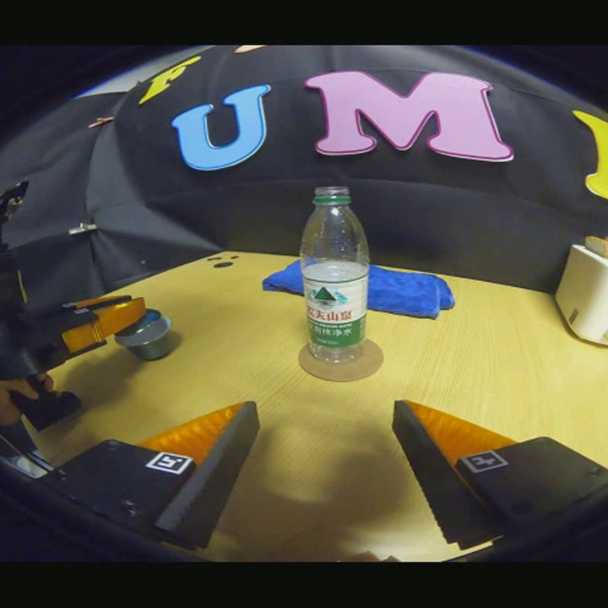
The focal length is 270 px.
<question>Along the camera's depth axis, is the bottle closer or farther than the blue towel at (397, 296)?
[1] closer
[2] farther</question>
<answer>1</answer>
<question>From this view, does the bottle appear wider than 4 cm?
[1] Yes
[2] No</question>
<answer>1</answer>
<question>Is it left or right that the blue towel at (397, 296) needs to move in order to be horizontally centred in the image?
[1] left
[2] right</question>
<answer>1</answer>
